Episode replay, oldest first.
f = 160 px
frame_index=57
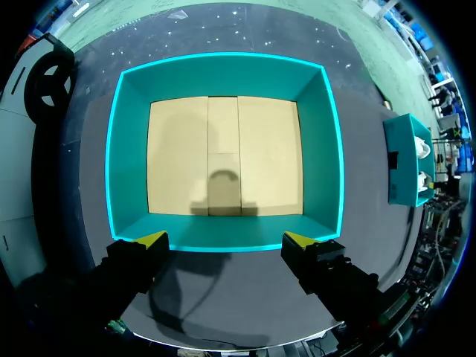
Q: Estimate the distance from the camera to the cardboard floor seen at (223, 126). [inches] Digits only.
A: 12.8
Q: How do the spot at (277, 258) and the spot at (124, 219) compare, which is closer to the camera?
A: spot at (124, 219)
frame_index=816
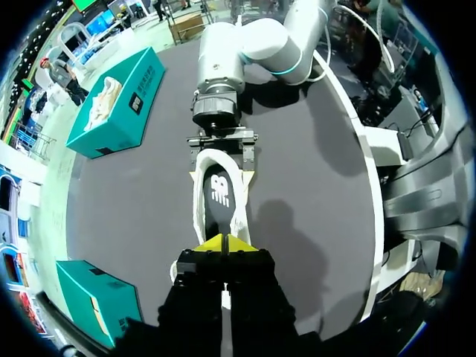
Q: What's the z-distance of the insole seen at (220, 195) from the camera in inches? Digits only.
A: 11.1
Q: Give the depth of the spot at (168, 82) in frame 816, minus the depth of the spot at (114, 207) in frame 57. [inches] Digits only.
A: 10.4
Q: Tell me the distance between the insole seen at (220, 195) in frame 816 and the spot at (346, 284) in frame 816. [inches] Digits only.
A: 14.1
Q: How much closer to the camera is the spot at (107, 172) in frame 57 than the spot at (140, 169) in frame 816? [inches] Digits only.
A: 7.2
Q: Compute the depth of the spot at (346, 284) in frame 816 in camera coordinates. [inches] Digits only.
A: 9.0
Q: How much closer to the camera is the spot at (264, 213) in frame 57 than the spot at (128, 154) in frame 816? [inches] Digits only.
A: 2.4
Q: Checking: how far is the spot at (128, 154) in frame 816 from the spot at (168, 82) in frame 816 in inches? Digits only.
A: 11.8
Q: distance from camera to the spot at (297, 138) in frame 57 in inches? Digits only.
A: 13.1
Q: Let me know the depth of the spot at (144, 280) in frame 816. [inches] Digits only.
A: 11.3
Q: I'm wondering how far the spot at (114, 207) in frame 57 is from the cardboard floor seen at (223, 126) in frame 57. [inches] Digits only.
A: 10.4
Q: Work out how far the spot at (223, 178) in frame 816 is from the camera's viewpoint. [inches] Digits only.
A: 11.3
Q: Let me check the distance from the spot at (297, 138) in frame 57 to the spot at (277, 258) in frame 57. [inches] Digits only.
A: 11.4
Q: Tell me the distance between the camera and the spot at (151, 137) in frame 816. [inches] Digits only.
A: 15.6
